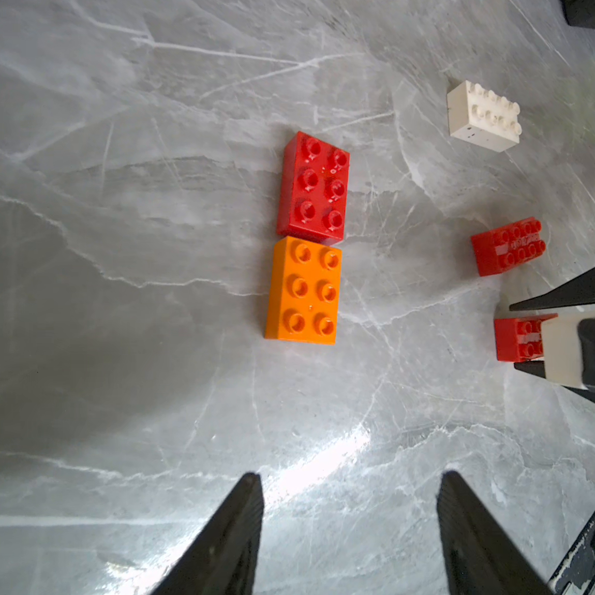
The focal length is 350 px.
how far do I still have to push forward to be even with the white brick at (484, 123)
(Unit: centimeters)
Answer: Approx. 23.3 centimeters.
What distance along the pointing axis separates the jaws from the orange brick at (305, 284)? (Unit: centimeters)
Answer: 9.3 centimeters ahead.
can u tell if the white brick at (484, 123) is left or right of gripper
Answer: For the white brick at (484, 123), it's right.
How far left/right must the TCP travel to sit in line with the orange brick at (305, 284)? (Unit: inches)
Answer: That's 0.8 inches to the left.
